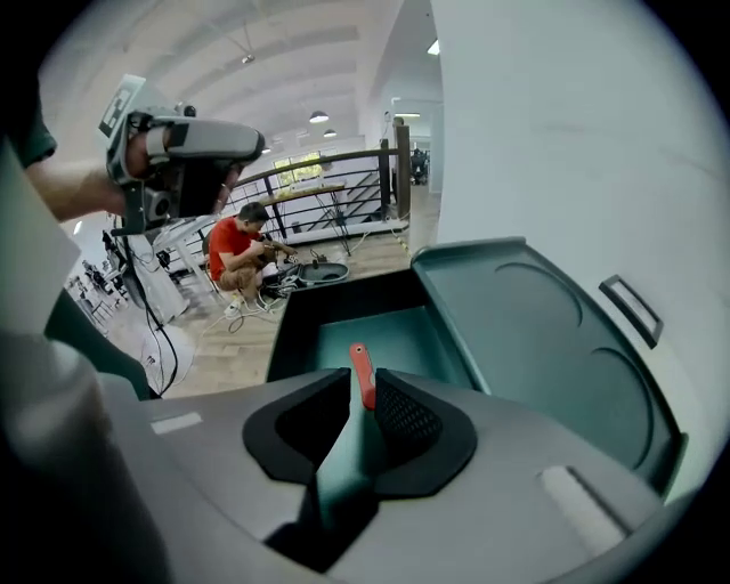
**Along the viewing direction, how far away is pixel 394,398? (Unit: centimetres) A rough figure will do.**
The depth is 9 centimetres.

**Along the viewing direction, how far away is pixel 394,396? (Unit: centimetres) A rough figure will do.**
The depth is 9 centimetres.

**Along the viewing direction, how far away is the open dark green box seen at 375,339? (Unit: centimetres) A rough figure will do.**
The depth is 17 centimetres.

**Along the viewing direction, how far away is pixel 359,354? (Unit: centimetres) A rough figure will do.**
The depth is 16 centimetres.

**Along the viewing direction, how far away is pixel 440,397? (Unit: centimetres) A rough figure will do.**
The depth is 7 centimetres.

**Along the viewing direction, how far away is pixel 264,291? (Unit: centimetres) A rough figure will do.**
The depth is 149 centimetres.

